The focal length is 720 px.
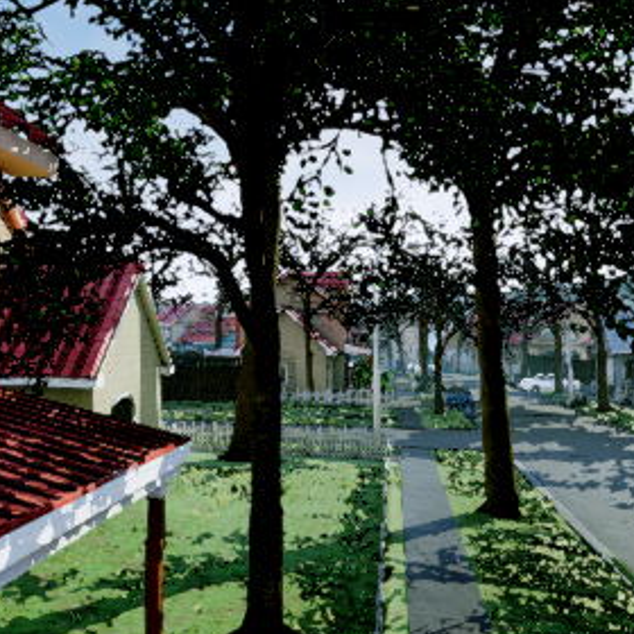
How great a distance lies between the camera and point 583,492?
24101mm

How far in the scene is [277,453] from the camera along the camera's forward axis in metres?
10.8

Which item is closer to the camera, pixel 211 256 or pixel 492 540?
pixel 211 256

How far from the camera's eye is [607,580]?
50.3 feet

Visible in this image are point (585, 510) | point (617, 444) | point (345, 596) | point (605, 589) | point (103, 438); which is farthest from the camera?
point (617, 444)

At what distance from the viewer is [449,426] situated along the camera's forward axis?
40.0 metres

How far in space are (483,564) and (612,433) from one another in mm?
25701

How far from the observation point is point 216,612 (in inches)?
468

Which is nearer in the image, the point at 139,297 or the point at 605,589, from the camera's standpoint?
the point at 605,589

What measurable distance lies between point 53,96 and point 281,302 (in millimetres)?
37269

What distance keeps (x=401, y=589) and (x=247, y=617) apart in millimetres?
4137

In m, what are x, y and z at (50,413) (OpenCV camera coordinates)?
(-2.40, 0.86, 6.25)

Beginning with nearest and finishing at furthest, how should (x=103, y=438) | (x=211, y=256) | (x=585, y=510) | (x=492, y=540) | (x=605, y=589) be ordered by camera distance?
(x=103, y=438)
(x=211, y=256)
(x=605, y=589)
(x=492, y=540)
(x=585, y=510)

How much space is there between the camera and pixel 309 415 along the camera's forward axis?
42896 millimetres

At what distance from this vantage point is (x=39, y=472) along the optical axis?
4.47 metres

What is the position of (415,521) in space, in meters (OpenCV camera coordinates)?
(2.22, 4.97, 18.93)

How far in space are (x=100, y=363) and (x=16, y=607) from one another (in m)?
8.01

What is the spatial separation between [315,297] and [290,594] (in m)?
44.4

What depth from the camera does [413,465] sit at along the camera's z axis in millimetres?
27441

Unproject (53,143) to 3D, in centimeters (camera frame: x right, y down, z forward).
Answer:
(-274, -180, 705)

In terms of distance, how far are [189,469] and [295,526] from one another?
313 inches

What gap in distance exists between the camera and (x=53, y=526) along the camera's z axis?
3904mm

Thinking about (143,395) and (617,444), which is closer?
(143,395)
